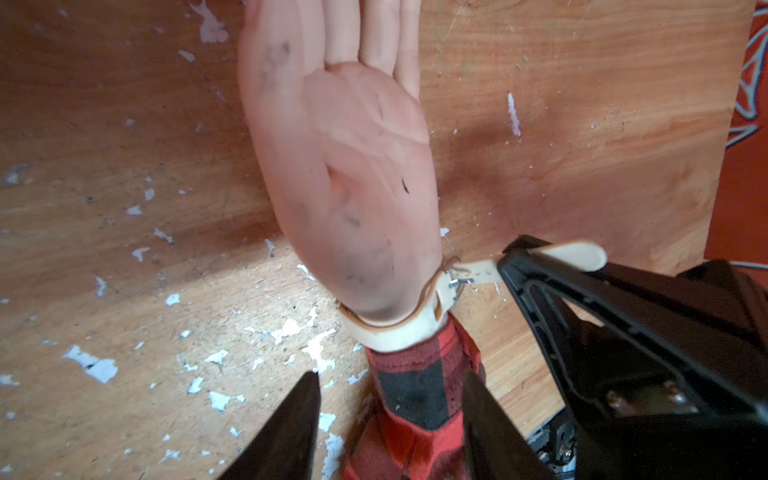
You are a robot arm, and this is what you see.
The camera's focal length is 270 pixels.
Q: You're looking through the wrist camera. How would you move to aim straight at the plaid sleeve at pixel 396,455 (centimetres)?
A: The lateral and vertical move bringing the gripper in line with the plaid sleeve at pixel 396,455 is 0.4 centimetres right and 9.7 centimetres down.
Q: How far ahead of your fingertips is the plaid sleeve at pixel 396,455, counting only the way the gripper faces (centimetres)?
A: The plaid sleeve at pixel 396,455 lies ahead of the gripper tips, along the gripper axis, by 2.5 centimetres.
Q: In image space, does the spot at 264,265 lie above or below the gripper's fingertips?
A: In the photo, the spot at 264,265 is above the gripper's fingertips.
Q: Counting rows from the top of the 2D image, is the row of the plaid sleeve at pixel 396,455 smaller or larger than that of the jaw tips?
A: The row number is larger for the plaid sleeve at pixel 396,455.
